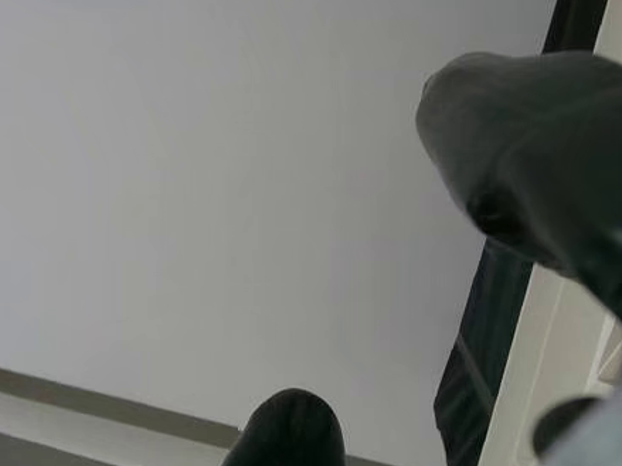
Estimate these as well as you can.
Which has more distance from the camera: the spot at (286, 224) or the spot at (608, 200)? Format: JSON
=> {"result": "spot at (286, 224)"}
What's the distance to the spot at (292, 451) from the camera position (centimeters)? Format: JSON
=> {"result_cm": 10.0}
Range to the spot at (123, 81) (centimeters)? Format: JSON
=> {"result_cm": 56.1}
